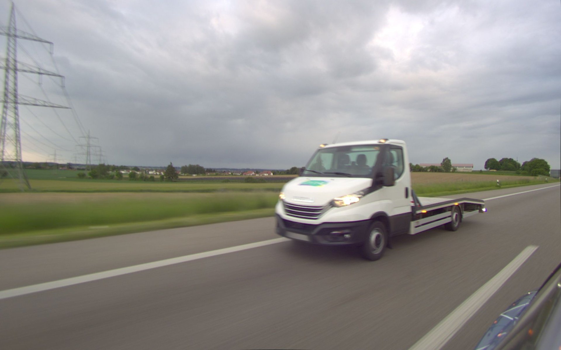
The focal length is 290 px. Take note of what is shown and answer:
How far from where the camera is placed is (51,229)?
778 centimetres

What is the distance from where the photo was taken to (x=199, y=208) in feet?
35.9

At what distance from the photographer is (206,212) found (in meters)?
10.8

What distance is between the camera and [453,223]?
25.3 ft

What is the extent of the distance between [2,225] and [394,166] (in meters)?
9.69

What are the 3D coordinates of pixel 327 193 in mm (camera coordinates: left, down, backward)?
(-934, 382, -5344)

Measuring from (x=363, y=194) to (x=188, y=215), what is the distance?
715 cm

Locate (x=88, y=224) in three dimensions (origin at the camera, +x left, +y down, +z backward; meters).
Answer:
(5.51, 1.50, -8.50)

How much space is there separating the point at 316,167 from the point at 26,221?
770cm

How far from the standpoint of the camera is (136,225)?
8040 mm

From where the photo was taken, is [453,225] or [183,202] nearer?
[453,225]

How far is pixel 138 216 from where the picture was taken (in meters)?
9.39

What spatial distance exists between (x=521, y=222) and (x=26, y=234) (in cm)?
1355

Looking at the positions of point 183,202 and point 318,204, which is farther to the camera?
point 183,202

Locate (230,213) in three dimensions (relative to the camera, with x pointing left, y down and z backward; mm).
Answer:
(1641, 1446, -10428)

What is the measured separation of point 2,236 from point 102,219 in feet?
7.25

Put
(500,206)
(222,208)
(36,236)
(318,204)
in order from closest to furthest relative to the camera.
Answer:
1. (318,204)
2. (36,236)
3. (222,208)
4. (500,206)

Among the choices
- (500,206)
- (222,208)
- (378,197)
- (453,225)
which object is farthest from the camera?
(500,206)

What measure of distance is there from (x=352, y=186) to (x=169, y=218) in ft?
23.4

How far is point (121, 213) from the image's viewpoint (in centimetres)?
914

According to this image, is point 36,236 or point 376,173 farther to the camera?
point 36,236

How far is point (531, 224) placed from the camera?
8.50 meters

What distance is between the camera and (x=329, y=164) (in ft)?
23.3
